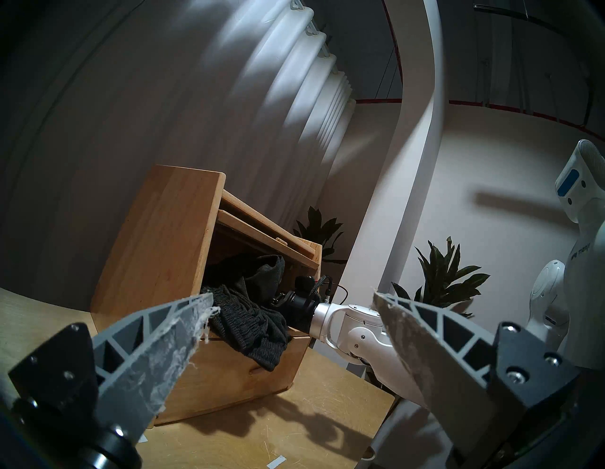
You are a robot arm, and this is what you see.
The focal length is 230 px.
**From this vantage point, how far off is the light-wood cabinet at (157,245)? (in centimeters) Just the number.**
37.5

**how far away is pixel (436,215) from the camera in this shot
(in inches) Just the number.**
66.7

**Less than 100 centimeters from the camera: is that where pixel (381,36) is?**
No.

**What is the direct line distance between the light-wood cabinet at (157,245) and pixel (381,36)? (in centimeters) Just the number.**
370.7

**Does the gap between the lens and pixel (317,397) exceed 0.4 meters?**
Yes.

